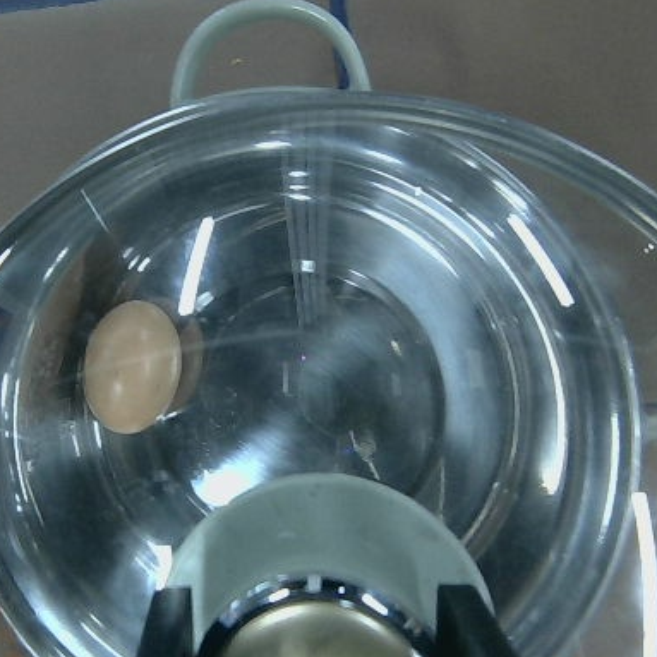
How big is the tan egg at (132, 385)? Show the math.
True size ≈ 4.6 cm
Endpoints: (132, 302), (132, 433)
Size in the image = 433 - 302 = 131 px
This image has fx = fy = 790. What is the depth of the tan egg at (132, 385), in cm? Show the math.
Distance from the camera = focal length * true size / size in the image = 790 * 4.6 / 131 = 27.7 cm
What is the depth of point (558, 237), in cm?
21.6
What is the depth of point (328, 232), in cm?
25.2
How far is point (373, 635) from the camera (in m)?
0.136
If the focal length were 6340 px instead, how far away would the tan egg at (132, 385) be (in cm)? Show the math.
Distance from the camera = focal length * true size / size in the image = 6340 * 4.6 / 131 = 222.6 cm
